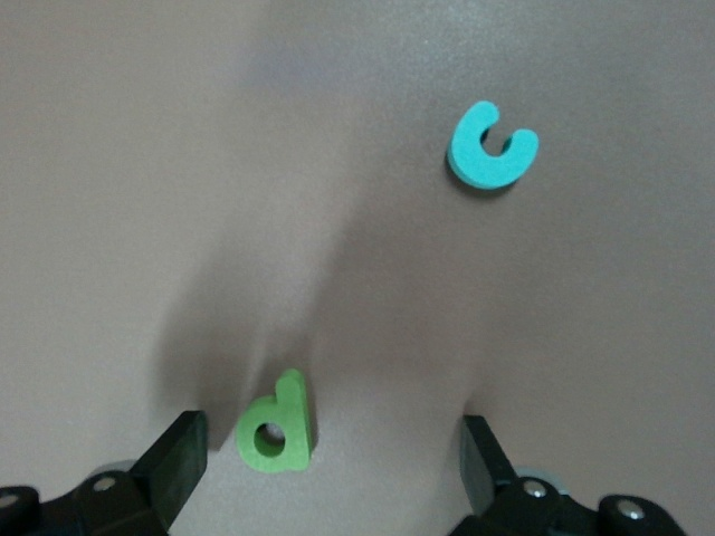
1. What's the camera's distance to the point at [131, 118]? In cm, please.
14 cm
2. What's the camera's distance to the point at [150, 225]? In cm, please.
14 cm
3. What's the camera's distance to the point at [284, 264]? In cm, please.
14 cm
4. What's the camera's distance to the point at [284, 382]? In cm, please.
14 cm
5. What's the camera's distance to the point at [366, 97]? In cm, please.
14 cm
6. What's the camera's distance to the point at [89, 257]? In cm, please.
15 cm
